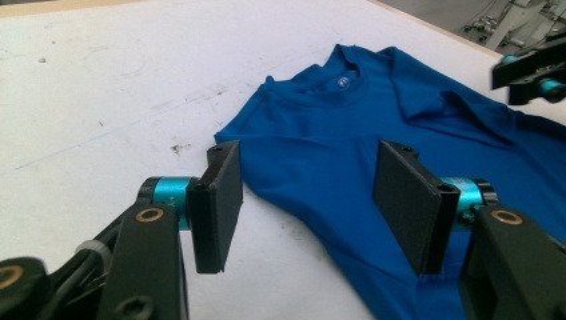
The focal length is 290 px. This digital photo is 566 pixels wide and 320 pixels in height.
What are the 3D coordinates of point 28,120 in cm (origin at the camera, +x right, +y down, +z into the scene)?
(-17.4, -2.7, 19.7)

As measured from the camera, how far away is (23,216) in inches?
5.95

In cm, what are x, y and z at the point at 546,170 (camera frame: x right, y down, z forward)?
(23.1, 0.9, 25.2)

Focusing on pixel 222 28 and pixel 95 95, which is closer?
pixel 95 95

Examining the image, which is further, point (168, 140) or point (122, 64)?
point (122, 64)

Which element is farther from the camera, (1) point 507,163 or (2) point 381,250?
(1) point 507,163

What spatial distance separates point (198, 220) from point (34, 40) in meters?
0.304

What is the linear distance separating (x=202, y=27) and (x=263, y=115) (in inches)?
6.91

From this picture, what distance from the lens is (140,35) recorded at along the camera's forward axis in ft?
0.992

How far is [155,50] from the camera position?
0.288 m

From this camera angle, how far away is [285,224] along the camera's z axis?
17.6cm

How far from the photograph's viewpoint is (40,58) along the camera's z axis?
0.810ft

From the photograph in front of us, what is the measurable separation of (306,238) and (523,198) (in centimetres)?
19.0

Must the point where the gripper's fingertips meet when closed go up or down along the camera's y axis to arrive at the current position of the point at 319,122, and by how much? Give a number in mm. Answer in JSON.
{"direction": "up", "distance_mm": 34}

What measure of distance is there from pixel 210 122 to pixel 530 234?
0.205 m

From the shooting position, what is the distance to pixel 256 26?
371 mm

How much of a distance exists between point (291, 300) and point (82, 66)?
0.257 meters

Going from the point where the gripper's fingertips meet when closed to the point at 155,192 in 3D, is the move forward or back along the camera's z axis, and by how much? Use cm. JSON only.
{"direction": "back", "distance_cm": 3.2}

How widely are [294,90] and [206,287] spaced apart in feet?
0.624

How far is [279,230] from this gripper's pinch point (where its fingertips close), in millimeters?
74

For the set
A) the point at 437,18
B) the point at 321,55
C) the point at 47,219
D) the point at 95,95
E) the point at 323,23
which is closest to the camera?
the point at 47,219

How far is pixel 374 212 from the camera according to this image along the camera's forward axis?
0.186 meters

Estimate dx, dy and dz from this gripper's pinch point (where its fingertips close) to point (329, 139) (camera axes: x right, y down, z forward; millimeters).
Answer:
(26, -18, 116)

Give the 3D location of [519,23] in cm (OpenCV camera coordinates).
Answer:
(195.5, -113.2, 237.7)

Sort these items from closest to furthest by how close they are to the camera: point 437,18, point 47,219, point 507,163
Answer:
point 47,219 → point 507,163 → point 437,18

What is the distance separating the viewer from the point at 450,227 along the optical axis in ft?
0.242

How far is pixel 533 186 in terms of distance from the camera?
0.243 m
